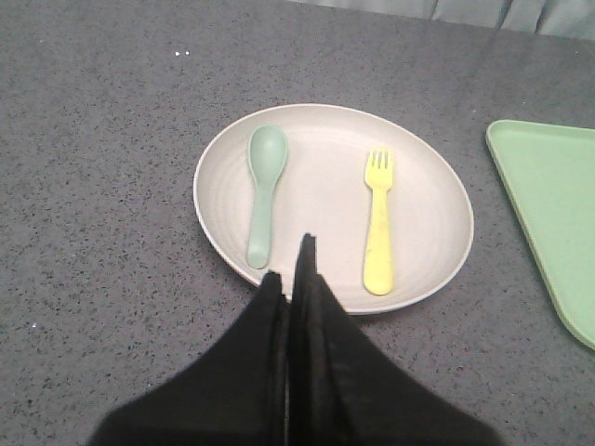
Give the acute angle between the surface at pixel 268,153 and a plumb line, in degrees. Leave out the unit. 76
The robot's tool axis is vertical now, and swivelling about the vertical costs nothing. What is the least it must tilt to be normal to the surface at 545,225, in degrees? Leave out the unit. 1
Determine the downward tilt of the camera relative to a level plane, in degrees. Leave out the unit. 49
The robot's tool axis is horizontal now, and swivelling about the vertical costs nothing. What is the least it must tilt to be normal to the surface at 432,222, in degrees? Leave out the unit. 68
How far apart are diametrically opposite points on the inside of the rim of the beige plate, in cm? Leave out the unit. 21
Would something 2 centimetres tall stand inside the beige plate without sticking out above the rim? Yep.
